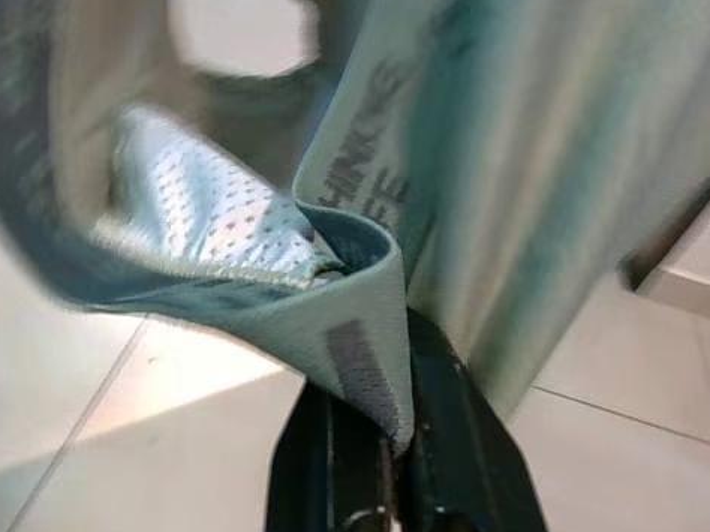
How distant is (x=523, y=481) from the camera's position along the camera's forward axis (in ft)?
0.231

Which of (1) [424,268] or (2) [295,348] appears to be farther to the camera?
(1) [424,268]

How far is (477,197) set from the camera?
0.317 feet

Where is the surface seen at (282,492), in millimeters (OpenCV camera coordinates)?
(-8, 25, 67)

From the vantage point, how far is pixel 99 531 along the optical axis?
82.8 centimetres

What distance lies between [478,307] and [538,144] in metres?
0.028

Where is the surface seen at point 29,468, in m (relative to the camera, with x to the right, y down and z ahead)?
(-0.469, 0.291, 0.858)

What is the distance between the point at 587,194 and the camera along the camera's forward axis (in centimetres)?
9.9

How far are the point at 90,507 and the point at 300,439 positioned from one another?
913mm

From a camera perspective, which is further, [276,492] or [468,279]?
[468,279]

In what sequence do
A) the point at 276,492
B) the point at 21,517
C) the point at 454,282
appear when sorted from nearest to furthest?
the point at 276,492 → the point at 454,282 → the point at 21,517

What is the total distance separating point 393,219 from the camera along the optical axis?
0.103m

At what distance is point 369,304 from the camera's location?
0.225 feet

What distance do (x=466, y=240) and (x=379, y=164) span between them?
2.0cm

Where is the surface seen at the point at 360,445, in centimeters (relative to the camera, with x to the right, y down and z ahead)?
(0.1, 2.0, 6.9)

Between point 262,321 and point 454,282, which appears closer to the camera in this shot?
point 262,321

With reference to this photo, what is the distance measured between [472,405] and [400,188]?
0.041m

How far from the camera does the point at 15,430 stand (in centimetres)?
88.2

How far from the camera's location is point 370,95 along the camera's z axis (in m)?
0.103

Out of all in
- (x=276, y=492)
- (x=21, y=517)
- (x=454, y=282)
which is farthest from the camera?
(x=21, y=517)

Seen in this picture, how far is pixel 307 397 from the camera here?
7.5 centimetres

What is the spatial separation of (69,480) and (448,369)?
3.064ft
